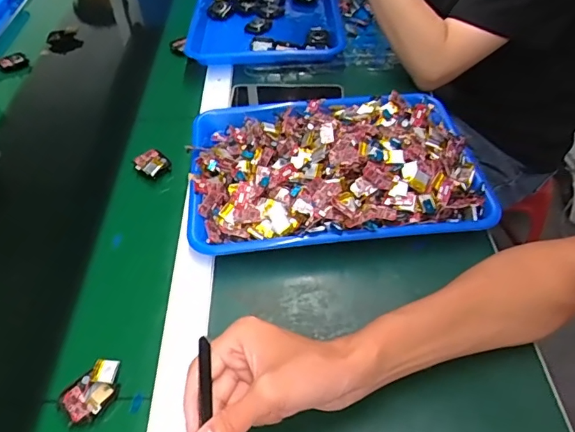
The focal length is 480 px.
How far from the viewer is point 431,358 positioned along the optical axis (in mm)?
386

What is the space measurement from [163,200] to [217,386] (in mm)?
280

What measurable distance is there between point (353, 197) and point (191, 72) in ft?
1.335

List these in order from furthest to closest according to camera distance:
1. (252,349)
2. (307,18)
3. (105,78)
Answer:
(105,78), (307,18), (252,349)

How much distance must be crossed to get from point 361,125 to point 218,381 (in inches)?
13.74

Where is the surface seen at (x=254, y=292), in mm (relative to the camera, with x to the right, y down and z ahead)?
(-33, 76, 483)

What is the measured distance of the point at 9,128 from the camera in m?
1.713

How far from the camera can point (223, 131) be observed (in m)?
0.641

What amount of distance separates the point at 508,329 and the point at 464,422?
84mm

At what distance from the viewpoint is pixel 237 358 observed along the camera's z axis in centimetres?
36.3

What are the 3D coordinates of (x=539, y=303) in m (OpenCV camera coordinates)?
(0.211, 0.074, 0.404)

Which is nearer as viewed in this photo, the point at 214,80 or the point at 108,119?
the point at 214,80

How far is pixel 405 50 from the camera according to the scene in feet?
2.200

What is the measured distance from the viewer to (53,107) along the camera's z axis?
1.781 metres

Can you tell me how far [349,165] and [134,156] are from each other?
30.4 cm

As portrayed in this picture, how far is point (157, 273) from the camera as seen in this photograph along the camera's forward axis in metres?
0.509

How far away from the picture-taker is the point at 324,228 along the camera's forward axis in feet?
1.624

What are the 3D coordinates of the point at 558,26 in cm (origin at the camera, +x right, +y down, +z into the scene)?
(38.3, -26.8, 68.2)

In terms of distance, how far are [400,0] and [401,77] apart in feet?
0.402

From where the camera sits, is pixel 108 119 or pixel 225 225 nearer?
pixel 225 225

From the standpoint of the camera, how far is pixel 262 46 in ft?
2.529

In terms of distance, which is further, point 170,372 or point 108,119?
point 108,119

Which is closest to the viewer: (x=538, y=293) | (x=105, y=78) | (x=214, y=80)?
(x=538, y=293)
